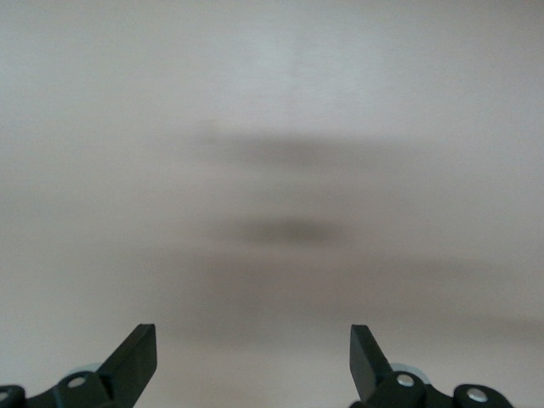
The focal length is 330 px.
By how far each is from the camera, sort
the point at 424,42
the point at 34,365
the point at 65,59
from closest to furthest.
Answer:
the point at 424,42
the point at 65,59
the point at 34,365

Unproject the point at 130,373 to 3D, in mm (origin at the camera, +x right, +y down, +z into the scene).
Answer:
(-55, 63, 124)

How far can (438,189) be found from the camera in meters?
0.375

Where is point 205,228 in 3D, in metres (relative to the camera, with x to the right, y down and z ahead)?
(-0.087, 0.026, 0.414)

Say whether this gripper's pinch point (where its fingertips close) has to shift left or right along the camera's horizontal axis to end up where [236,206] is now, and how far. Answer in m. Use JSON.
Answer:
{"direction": "left", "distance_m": 0.036}

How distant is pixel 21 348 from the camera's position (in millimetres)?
500

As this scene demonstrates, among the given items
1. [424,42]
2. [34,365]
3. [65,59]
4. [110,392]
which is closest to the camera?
[110,392]

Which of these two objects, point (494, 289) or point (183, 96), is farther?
point (494, 289)

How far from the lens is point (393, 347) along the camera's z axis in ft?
1.451

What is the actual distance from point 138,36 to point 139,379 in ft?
1.144

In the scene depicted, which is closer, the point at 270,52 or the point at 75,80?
the point at 270,52

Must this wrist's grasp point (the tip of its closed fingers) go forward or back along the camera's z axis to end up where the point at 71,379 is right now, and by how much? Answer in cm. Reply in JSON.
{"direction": "back", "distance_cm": 6.0}

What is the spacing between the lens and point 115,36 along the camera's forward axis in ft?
1.165

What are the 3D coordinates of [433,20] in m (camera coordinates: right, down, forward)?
(0.158, -0.186, 0.324)

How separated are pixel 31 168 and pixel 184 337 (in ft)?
0.978

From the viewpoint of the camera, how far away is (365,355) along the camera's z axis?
12.1cm

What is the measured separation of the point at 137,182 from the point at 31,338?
315 millimetres

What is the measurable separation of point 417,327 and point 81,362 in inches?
19.47

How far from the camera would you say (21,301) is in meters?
0.473

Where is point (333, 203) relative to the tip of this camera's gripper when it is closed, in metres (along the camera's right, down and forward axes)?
(0.080, -0.067, 0.226)

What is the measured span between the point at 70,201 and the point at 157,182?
0.404 ft

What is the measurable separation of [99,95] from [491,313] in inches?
21.51

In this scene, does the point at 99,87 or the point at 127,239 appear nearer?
the point at 99,87

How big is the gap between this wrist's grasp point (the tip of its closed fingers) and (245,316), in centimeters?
29.8

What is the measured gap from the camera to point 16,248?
0.448m

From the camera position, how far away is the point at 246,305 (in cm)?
44.3

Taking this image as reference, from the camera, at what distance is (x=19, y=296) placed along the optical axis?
0.471 m
